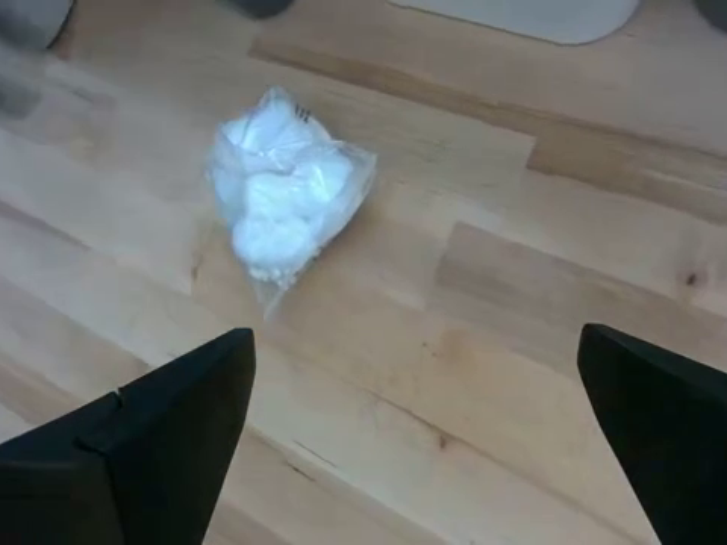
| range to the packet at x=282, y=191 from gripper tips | 12.9cm. |
